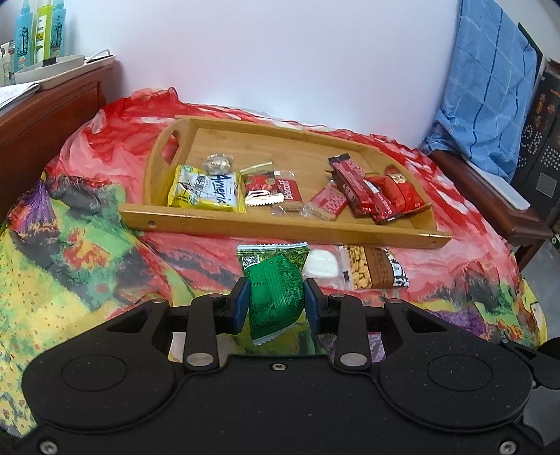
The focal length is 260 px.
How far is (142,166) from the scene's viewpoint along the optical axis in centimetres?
29.2

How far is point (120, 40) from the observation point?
1.487 ft

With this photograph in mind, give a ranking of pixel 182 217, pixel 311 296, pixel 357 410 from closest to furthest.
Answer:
pixel 357 410
pixel 311 296
pixel 182 217

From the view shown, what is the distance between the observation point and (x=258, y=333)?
141 millimetres

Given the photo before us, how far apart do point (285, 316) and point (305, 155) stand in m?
0.305

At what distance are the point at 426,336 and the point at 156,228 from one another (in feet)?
0.719

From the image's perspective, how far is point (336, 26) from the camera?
519mm

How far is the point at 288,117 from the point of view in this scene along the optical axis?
677 millimetres

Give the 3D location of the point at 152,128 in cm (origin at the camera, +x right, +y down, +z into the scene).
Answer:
(-21.6, -15.7, 38.8)

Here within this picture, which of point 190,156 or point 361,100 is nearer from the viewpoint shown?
point 190,156

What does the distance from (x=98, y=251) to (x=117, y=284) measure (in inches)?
1.72

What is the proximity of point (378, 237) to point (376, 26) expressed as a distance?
61.5 cm

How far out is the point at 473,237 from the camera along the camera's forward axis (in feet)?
1.162

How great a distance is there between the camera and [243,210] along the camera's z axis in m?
0.252

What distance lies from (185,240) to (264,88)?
0.539 metres

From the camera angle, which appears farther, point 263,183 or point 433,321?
point 263,183

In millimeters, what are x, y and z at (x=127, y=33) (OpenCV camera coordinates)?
(-381, -473, 448)

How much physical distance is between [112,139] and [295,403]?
45.5 cm

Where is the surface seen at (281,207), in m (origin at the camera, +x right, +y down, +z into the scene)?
(0.003, -0.014, 0.272)

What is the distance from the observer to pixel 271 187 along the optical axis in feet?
0.909

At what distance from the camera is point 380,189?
1.108ft

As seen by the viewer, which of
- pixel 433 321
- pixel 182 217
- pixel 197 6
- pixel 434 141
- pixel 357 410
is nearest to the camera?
pixel 357 410
